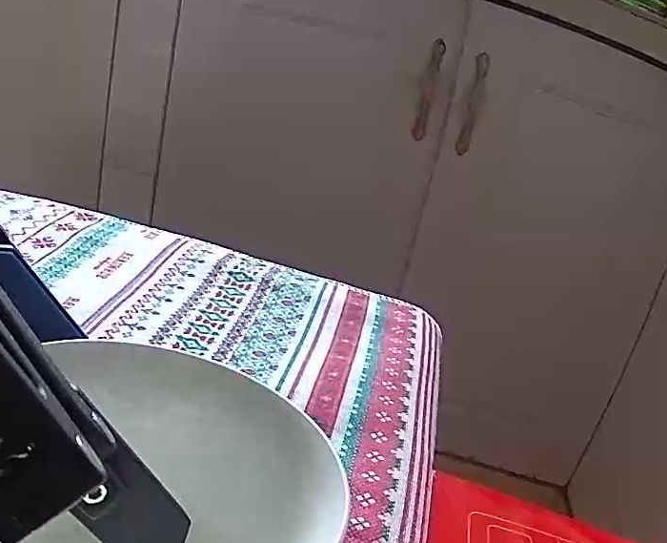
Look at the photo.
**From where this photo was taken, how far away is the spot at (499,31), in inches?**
35.4 in.

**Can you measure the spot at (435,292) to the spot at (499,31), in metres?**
0.381 m.

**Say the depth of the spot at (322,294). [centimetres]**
42.0 cm.

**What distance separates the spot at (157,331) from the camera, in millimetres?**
331 mm.

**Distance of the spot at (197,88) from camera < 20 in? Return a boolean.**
False

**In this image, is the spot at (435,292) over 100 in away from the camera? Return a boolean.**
False

